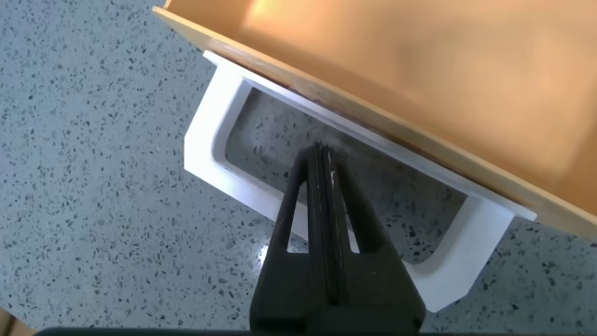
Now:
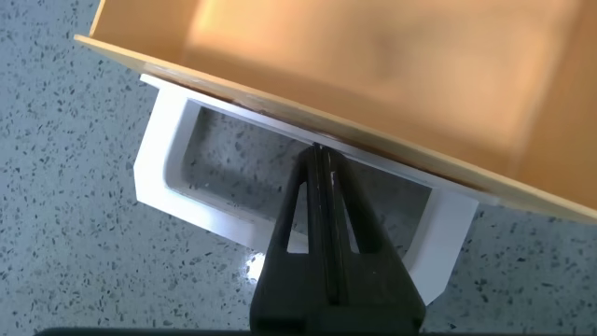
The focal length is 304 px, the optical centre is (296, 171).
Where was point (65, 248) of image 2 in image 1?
[128, 201]
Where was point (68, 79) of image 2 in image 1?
[141, 38]
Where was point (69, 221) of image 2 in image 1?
[133, 176]
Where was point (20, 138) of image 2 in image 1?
[92, 93]
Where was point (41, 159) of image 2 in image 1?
[110, 114]
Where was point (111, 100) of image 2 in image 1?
[181, 60]
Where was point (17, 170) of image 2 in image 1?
[87, 123]
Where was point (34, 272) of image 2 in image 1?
[98, 221]
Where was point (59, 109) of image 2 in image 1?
[130, 67]
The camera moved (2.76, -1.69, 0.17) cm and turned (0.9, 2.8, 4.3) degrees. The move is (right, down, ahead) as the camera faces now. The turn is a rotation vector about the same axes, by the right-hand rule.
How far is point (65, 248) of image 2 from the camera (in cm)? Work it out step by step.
Same point in image 1: (128, 201)
Lens distortion: small
With the camera's turn undone = (128, 201) rotated by (-0.9, -2.8, -4.3) degrees = (111, 220)
Parallax in x = 111 − 65 = 46 px
Pixels from centre = 111 − 296 = -185 px
Depth = (focal length × move right − pixels from centre × move ahead) / parallax = (304 × 2.76 − (-185) × 0.17) / 46 = (839.04 − (-31.45)) / 46 = 870.49 / 46 = 18.9 cm
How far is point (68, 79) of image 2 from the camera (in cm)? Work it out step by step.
Same point in image 1: (141, 38)
Lens distortion: small
With the camera's turn undone = (141, 38) rotated by (-0.9, -2.8, -4.3) degrees = (113, 53)
Parallax in x = 113 − 68 = 45 px
Pixels from centre = 113 − 296 = -183 px
Depth = (focal length × move right − pixels from centre × move ahead) / parallax = (304 × 2.76 − (-183) × 0.17) / 45 = (839.04 − (-31.11)) / 45 = 870.15 / 45 = 19.3 cm
